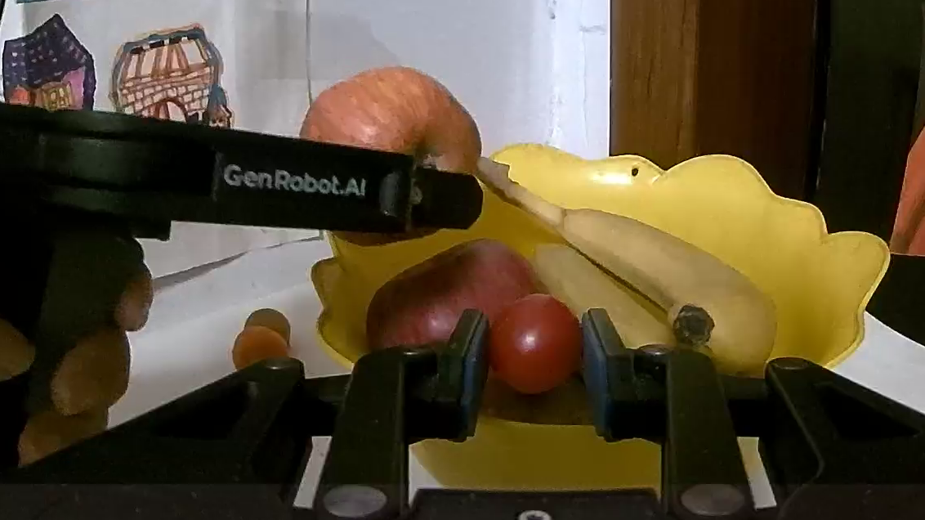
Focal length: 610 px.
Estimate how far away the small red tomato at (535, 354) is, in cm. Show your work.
Real size: about 2.2 cm
Endpoints: (535, 293), (535, 395)
Size in the image = 395 - 293 = 102 px
Depth = focal length * real size / size in the image = 610 * 2.2 / 102 = 13.2 cm
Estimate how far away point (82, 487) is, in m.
0.047
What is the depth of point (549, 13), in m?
0.514
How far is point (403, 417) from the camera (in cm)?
7.4
